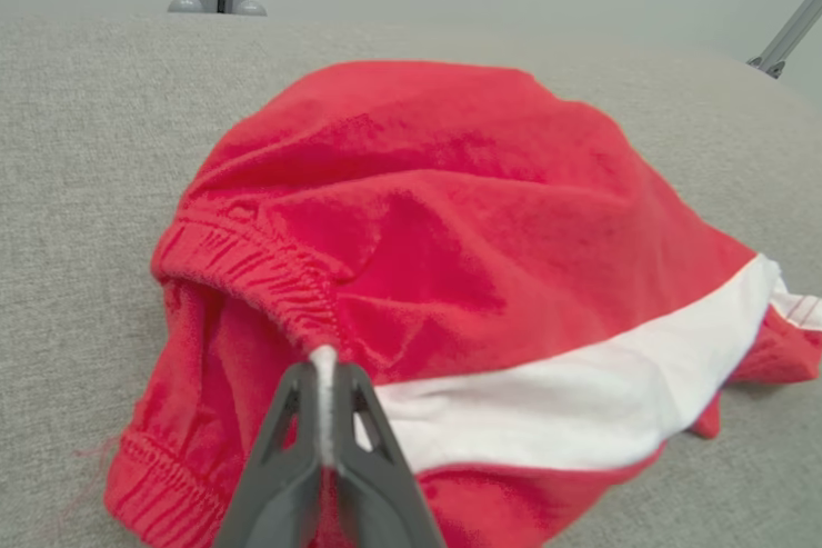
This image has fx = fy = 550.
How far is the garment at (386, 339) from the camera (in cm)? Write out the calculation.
Actual span: about 12.2 cm
Endpoints: (193, 180), (590, 506)
Apparent span = sqrt((590 - 193)^2 + (506 - 180)^2) = 514 px
Distance from the camera = focal length * actual span / apparent span = 550 * 12.2 / 514 = 13.1 cm
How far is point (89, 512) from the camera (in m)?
0.132
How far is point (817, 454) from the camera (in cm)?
20.5
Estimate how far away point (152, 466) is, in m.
0.123
